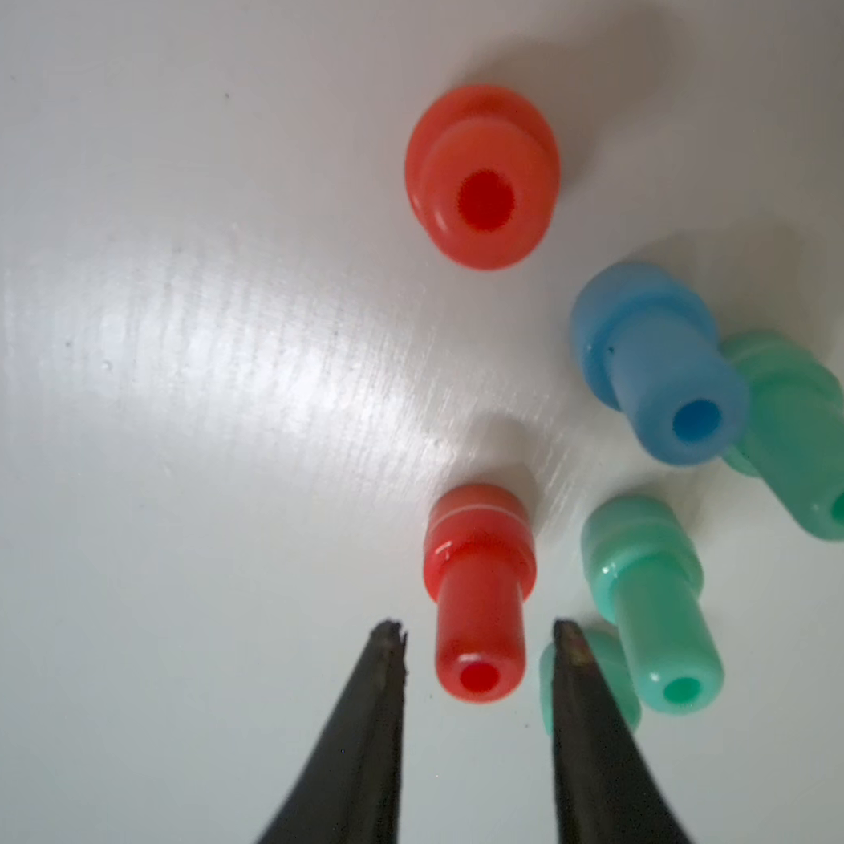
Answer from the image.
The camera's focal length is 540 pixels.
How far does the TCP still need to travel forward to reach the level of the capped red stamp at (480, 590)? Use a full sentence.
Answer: The axial distance from the jaws to the capped red stamp at (480, 590) is 1.1 centimetres.
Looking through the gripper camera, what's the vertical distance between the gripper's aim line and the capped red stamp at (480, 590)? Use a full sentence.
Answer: In the gripper's frame, the capped red stamp at (480, 590) sits relative to its pointing line, up or down, at 0.3 centimetres up.
